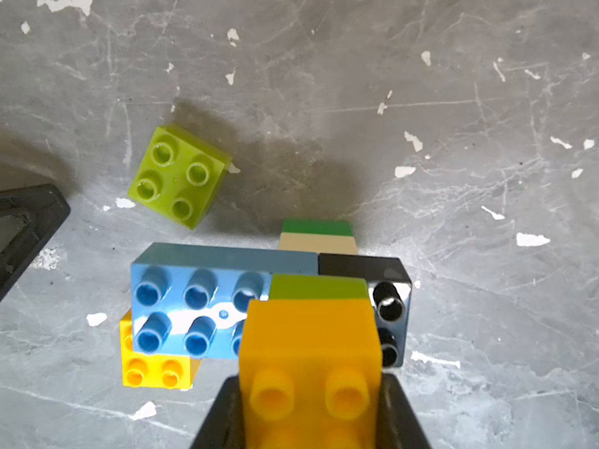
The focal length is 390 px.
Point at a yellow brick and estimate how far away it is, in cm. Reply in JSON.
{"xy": [308, 362], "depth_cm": 8.6}
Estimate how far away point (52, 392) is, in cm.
20.4
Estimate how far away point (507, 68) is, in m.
0.177
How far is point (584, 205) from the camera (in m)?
0.189
